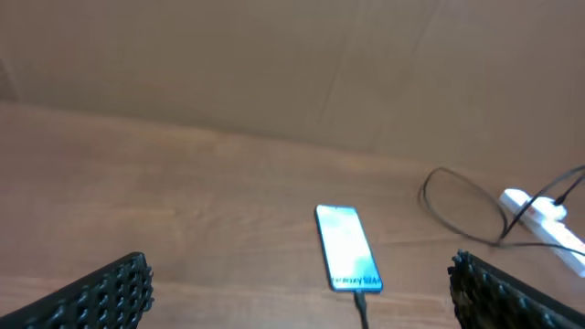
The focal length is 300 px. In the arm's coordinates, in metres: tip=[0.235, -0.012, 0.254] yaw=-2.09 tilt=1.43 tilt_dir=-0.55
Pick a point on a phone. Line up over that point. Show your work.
Phone: pixel (352, 269)
Spot straight below the gripper: below the image
Error right in the image ≈ 0.143 m
Error up in the image ≈ 0.205 m
Image right, in the arm's axes = (cos(yaw), sin(yaw)) = (cos(-2.09), sin(-2.09)) = (-0.496, -0.868)
Image up, in the arm's axes = (-sin(yaw), cos(yaw)) = (0.868, -0.496)
Move = error right × image right + error up × image up = 0.143 × (-0.496, -0.868) + 0.205 × (0.868, -0.496) = (0.107, -0.226) m
Goal = tip + move = (0.235, -0.012) + (0.107, -0.226) = (0.342, -0.238) m
Distance to move = √(0.107² + (-0.226)²) = 0.250 m
Already lined up (within 0.02 m)? 0.250 ≥ 0.02, so no
